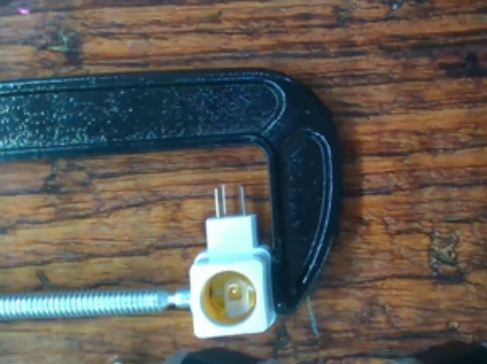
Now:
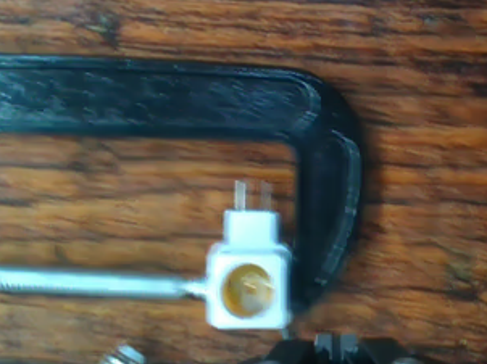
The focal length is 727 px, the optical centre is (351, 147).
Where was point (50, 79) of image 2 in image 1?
[14, 105]
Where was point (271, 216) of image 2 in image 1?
[251, 219]
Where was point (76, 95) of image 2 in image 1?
[42, 119]
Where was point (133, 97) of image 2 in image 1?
[99, 113]
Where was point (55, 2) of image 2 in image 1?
[15, 26]
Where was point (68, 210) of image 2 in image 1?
[45, 233]
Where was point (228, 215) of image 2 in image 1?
[209, 222]
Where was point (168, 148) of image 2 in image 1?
[141, 161]
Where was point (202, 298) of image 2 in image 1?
[187, 308]
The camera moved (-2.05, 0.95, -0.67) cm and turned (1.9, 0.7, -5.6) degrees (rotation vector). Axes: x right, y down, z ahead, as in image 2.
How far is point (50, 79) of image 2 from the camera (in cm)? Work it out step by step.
Match in image 1: (14, 105)
Lens distortion: small
With the camera's turn undone = (14, 105) rotated by (-1.9, -0.7, 5.6) degrees = (8, 96)
Parallax in x = 8 − 50 = -42 px
Pixels from centre = 8 − 351 = -343 px
Depth = (focal length × move right − pixels from centre × move ahead) / parallax = (727 × (-2.05) − (-343) × (-0.67)) / (-42) = (-1490.35 − 229.81) / (-42) = -1720.16 / (-42) = 41.0 cm
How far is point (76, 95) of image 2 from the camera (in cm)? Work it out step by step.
Match in image 1: (42, 119)
Lens distortion: small
With the camera's turn undone = (42, 119) rotated by (-1.9, -0.7, 5.6) degrees = (35, 112)
Parallax in x = 35 − 76 = -41 px
Pixels from centre = 35 − 351 = -316 px
Depth = (focal length × move right − pixels from centre × move ahead) / parallax = (727 × (-2.05) − (-316) × (-0.67)) / (-41) = (-1490.35 − 211.72) / (-41) = -1702.07 / (-41) = 41.5 cm
